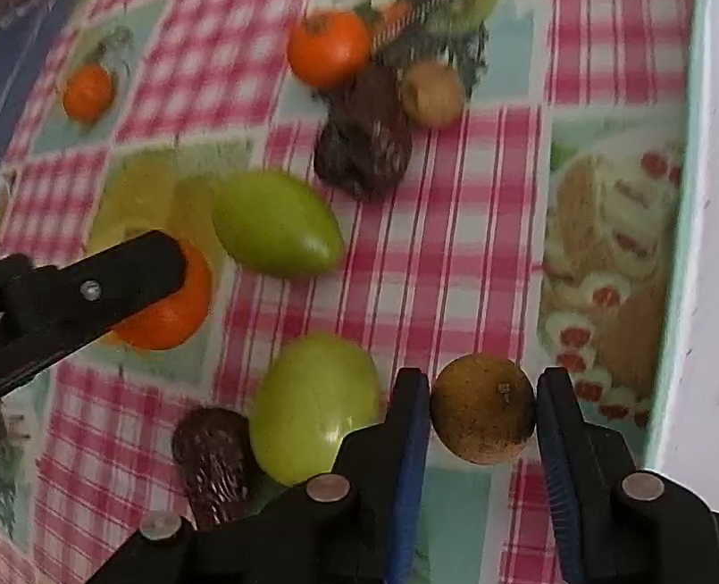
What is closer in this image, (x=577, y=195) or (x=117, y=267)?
(x=117, y=267)

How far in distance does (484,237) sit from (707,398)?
92 millimetres

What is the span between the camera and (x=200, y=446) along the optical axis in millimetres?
185

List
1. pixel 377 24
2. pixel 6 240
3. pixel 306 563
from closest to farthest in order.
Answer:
pixel 306 563 → pixel 377 24 → pixel 6 240

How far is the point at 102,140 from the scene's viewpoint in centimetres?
31.1

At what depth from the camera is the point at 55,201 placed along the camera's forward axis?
320 mm

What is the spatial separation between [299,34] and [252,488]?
7.06 inches

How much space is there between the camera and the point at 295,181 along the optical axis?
0.194m

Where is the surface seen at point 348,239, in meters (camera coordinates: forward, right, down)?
(0.210, -0.004, -0.020)

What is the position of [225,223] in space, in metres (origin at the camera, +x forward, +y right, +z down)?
(0.199, -0.050, -0.024)

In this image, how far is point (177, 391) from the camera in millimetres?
231

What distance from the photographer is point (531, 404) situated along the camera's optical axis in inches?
4.87

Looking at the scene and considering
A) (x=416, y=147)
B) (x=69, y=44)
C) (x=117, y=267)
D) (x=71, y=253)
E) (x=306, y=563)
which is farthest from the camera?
(x=69, y=44)

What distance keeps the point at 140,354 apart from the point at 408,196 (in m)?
0.147

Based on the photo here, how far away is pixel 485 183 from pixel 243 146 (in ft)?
0.395

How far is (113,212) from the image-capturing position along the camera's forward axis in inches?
11.20

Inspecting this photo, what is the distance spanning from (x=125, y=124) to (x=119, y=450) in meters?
0.186

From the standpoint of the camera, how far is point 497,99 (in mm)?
196

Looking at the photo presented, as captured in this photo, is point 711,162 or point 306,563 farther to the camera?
point 711,162

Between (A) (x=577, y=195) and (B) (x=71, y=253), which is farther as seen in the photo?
(B) (x=71, y=253)

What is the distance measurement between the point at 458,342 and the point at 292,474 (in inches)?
2.75

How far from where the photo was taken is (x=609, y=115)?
174 millimetres

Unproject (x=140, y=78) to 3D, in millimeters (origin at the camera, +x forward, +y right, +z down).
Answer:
(311, -145, -129)
